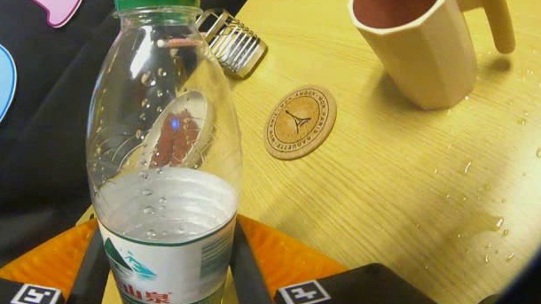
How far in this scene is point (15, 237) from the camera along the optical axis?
584mm

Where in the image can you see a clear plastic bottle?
(163,144)

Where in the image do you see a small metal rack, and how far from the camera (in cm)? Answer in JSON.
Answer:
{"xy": [234, 41], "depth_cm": 41.6}

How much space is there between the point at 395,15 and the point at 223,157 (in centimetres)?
22.1

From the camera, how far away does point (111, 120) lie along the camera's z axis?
0.08m

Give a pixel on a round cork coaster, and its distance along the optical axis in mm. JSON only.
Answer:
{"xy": [301, 122], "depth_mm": 331}

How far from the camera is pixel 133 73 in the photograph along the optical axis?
0.08m

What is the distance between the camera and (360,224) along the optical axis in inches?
9.42

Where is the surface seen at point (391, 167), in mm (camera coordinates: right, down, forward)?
(110, 20, 247)

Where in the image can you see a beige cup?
[419, 31]

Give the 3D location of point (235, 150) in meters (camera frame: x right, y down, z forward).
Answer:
(-0.012, -0.001, 0.104)

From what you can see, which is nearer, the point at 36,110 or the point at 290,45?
the point at 290,45

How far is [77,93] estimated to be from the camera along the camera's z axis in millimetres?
534

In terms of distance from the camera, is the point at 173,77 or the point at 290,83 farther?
the point at 290,83

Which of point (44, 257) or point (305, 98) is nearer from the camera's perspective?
point (44, 257)

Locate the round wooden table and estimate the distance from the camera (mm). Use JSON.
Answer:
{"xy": [395, 197], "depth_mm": 231}

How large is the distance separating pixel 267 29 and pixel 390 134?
336 mm

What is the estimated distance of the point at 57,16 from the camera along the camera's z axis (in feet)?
1.43

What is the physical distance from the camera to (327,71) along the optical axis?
0.35 meters

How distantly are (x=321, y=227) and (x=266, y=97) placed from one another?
21.9 cm

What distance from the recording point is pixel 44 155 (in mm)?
550
